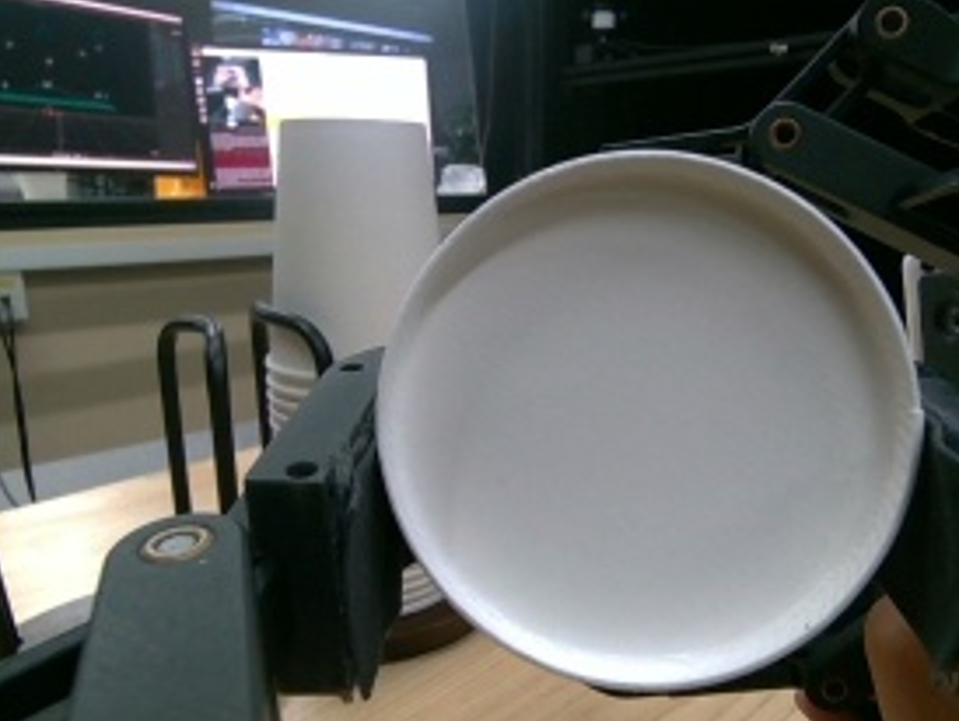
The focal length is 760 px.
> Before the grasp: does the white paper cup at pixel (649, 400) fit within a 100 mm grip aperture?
yes
